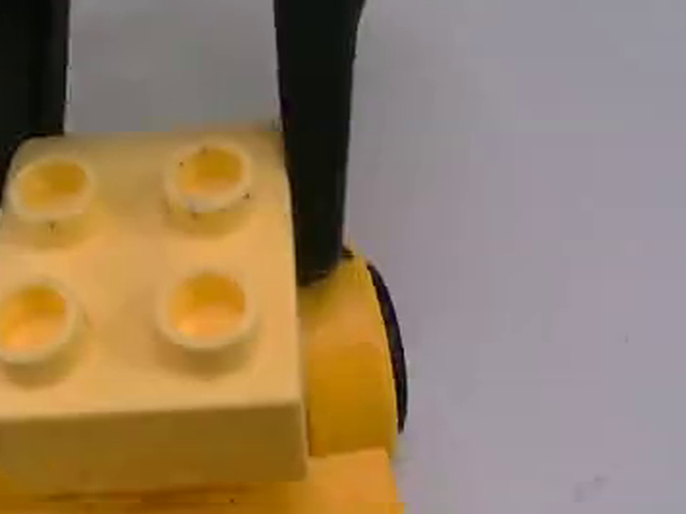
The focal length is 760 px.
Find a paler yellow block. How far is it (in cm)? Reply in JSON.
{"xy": [138, 317], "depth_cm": 7.4}
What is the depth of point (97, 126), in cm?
16.6
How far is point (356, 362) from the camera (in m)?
0.09
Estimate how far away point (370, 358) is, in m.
0.09
